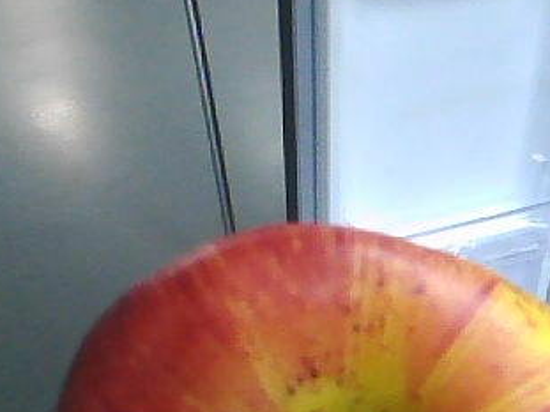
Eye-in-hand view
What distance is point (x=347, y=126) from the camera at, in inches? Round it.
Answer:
36 inches.
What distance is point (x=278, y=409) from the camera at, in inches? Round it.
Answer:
3 inches.
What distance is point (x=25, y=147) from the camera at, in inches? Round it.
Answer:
103 inches.
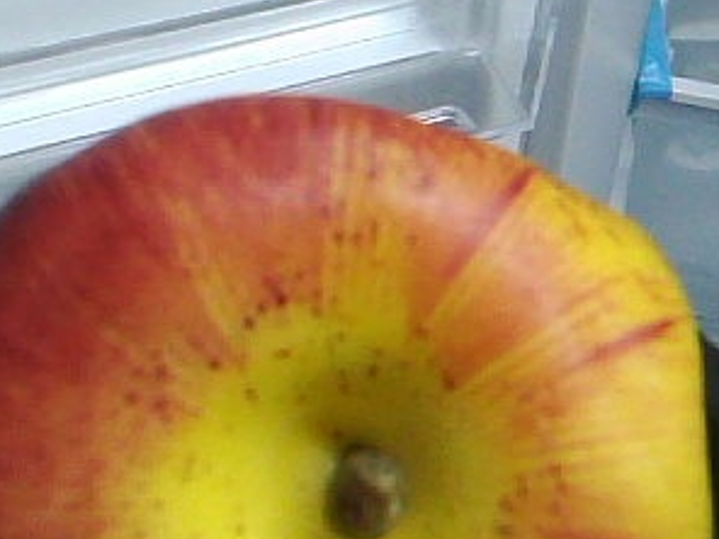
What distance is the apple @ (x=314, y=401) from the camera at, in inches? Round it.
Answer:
4 inches.
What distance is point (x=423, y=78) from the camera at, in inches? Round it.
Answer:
18 inches.
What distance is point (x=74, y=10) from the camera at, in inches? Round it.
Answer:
17 inches.
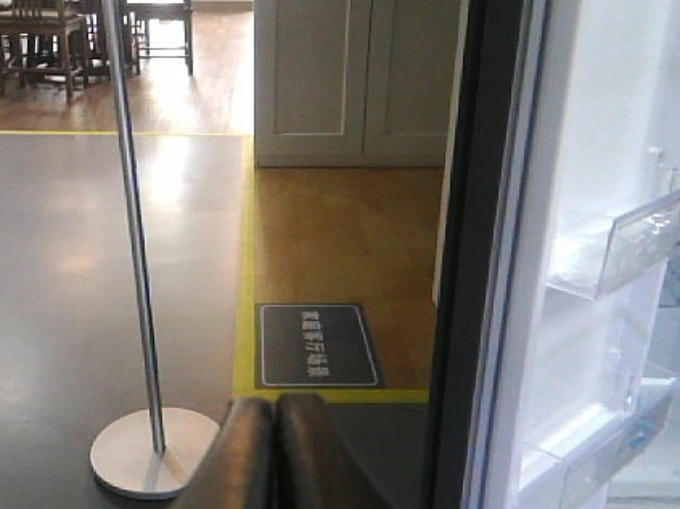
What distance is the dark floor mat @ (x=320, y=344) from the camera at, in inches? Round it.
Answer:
80 inches.
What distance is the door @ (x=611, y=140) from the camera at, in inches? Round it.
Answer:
35 inches.
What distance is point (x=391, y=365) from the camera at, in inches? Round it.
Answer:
77 inches.
